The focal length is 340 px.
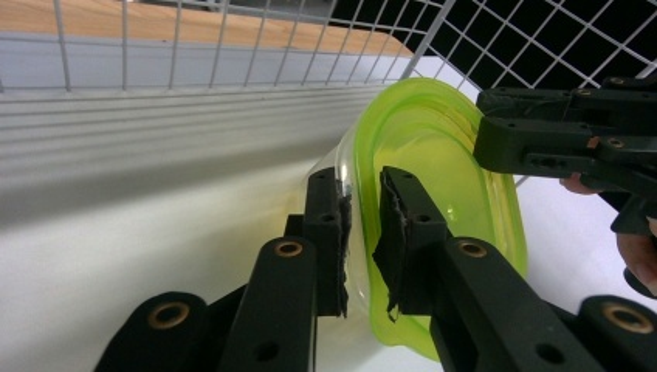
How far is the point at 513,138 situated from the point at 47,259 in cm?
18.1

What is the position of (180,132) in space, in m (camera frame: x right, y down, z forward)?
(-0.082, -0.030, 0.186)

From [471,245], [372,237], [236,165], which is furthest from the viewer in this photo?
[236,165]

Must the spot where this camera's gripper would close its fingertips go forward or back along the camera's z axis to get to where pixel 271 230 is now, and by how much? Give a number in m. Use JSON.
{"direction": "forward", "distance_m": 0.055}

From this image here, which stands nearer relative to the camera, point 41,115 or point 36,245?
point 36,245

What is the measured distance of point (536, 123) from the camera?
136mm

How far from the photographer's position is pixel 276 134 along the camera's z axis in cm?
21.9

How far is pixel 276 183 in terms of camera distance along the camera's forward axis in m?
0.191

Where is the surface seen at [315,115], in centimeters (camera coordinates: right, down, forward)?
(-1.0, -5.3, 25.1)

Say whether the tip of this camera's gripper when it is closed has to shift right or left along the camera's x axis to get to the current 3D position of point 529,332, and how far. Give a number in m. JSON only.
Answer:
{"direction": "right", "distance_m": 0.019}

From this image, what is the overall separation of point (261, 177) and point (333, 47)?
0.880 ft

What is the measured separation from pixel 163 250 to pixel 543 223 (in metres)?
0.318

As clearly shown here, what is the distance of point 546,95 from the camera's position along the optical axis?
0.164 metres

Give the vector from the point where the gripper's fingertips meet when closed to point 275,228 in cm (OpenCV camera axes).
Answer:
(-3.7, 1.4, 5.7)

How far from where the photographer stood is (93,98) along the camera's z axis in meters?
0.177

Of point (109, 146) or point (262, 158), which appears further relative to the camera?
point (262, 158)

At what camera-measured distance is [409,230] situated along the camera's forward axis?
7.6 centimetres

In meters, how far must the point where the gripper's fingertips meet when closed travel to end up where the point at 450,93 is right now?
0.084

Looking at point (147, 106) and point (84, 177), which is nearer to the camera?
point (84, 177)

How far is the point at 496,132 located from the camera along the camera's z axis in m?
0.135

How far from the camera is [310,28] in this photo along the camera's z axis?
0.427m

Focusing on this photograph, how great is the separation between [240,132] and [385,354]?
147 millimetres

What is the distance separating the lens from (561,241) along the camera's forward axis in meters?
0.305

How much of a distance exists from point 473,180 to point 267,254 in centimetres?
12.6

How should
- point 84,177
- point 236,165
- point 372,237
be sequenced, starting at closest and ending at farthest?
point 372,237 → point 84,177 → point 236,165

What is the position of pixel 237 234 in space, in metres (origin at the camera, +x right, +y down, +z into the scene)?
(-0.043, 0.023, 0.159)

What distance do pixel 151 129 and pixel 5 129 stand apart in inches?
2.25
